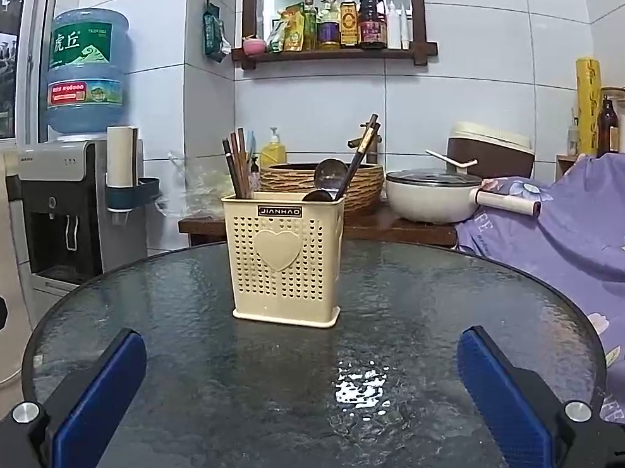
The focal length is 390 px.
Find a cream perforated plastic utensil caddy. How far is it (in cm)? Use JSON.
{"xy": [285, 240], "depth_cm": 45.1}
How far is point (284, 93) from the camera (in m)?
1.457
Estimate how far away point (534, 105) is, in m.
1.246
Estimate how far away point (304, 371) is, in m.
0.376
